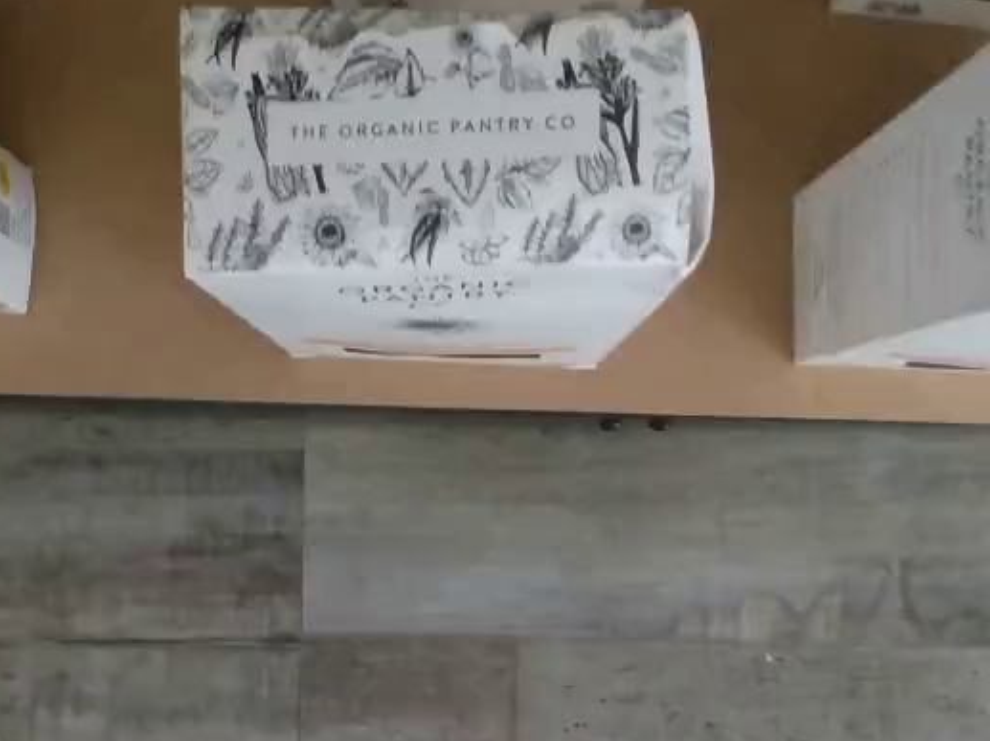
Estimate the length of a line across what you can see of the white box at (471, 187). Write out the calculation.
Physical size ~ 12.3 cm
Opposite edges: (182, 183), (712, 191)
Size in pixels = sqrt((712 - 182)**2 + (191 - 183)**2) = 530 px
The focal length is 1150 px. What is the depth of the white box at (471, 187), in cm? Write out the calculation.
Depth = focal length * physical size / size in pixels = 1150 * 12.3 / 530 = 26.7 cm
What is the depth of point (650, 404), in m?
0.447
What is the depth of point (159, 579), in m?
0.526
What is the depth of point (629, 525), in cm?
51.5
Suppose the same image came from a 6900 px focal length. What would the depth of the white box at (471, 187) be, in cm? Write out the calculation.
Depth = focal length * physical size / size in pixels = 6900 * 12.3 / 530 = 160.1 cm
